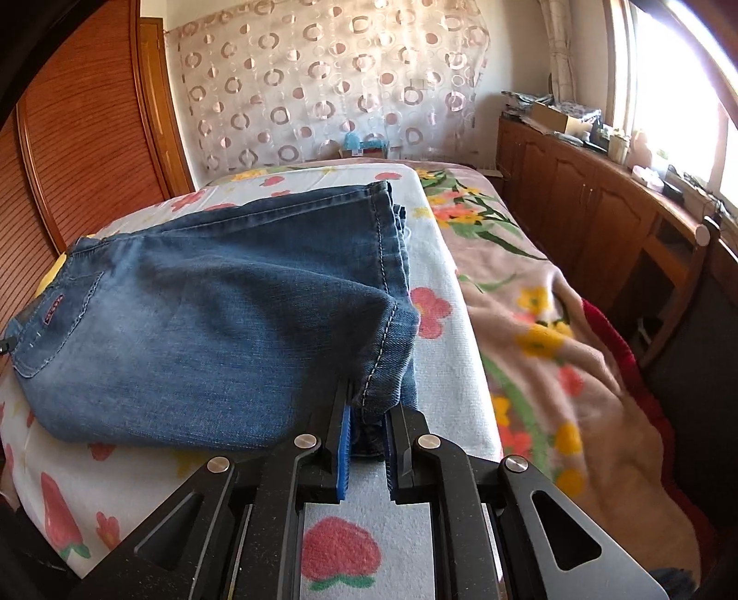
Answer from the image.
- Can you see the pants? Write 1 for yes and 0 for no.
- 1
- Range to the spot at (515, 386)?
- 38.4 cm.
